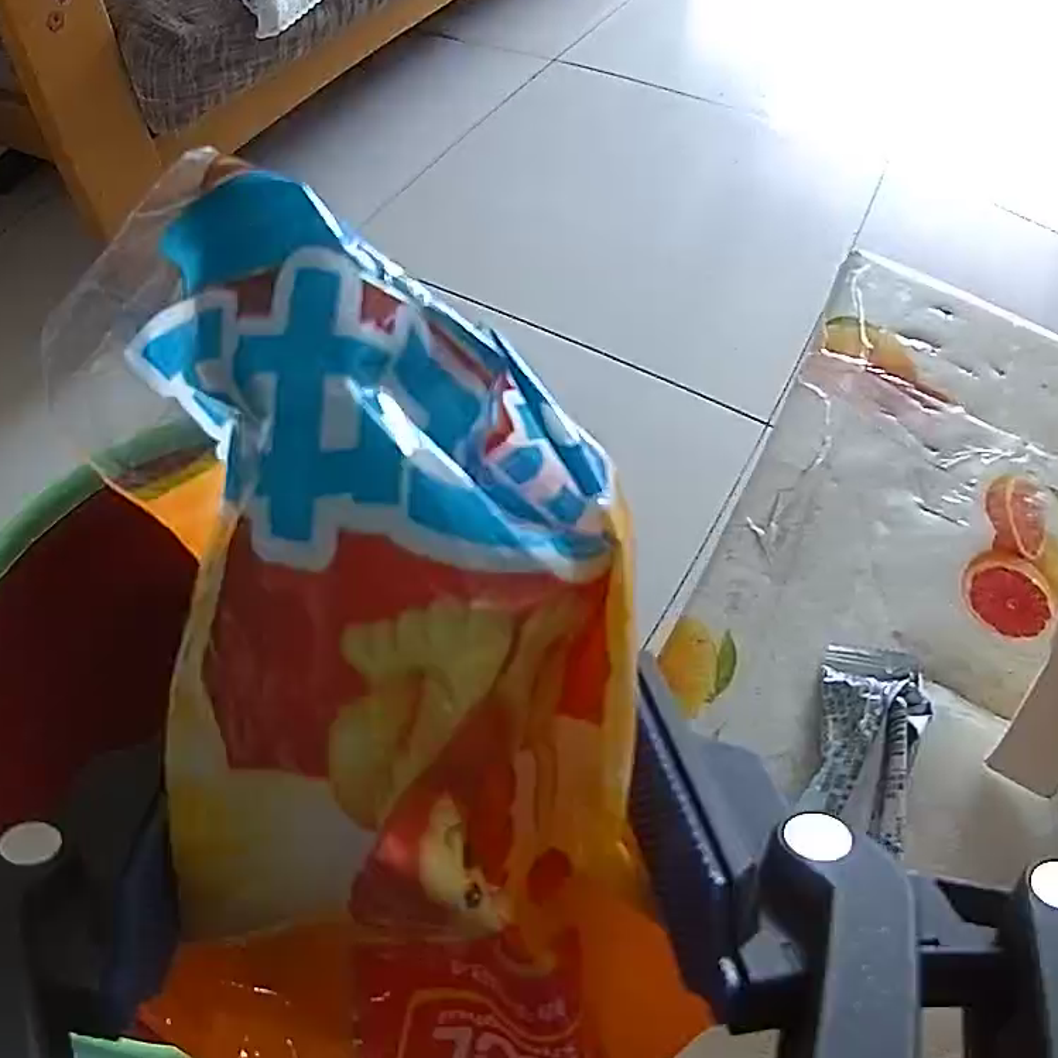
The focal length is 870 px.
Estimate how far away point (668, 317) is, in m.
0.986
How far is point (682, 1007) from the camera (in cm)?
8.0
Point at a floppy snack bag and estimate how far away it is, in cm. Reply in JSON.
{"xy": [417, 927], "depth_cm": 8.4}
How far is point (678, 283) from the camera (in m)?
1.020
